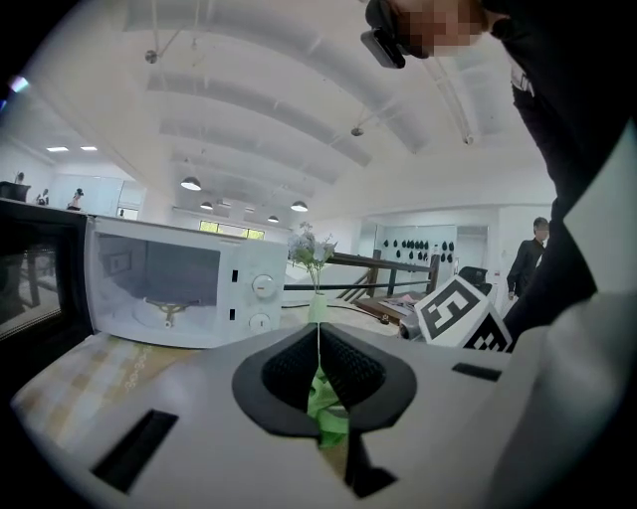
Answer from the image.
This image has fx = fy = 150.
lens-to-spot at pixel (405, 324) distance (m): 0.14
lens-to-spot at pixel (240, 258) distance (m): 0.25
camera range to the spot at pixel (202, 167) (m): 3.66
